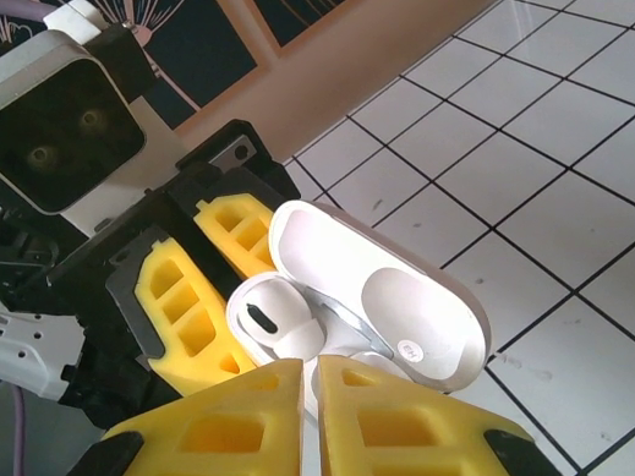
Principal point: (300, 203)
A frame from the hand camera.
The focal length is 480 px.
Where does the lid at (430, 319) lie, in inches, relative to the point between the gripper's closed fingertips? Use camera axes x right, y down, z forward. 1.0, -0.4, 0.2
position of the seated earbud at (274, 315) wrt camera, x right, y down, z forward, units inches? -0.2, 1.0, 4.3
